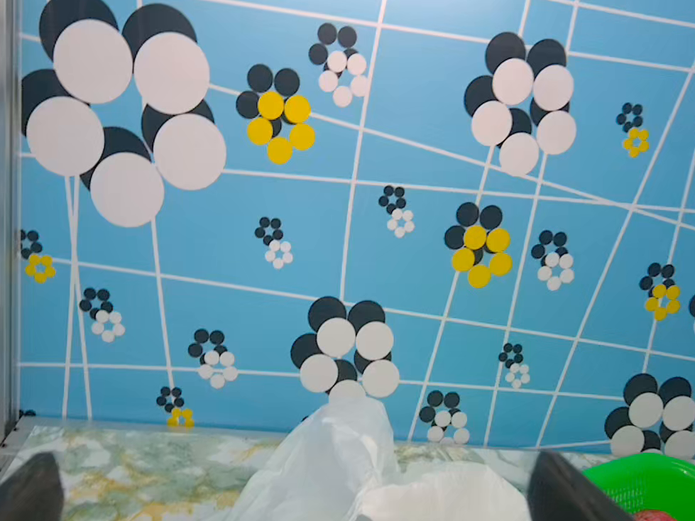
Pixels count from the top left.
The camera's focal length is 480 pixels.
The z-distance from the camera to point (x=376, y=34) is 22.9in.
Between point (x=298, y=82) and point (x=360, y=385), the one closer to the camera is point (x=298, y=82).
Point (x=397, y=51) sits 23.3in from the camera.
Measured from the camera, point (x=552, y=386) is 30.9in away.
Along the optical axis, point (x=124, y=199) lies beyond point (x=85, y=3) by 3.2in.
A string stretched from point (x=298, y=82) to point (x=397, y=51) would measure 5.1in.
Measured point to point, point (x=360, y=385) and point (x=376, y=34) are 18.0in apart.
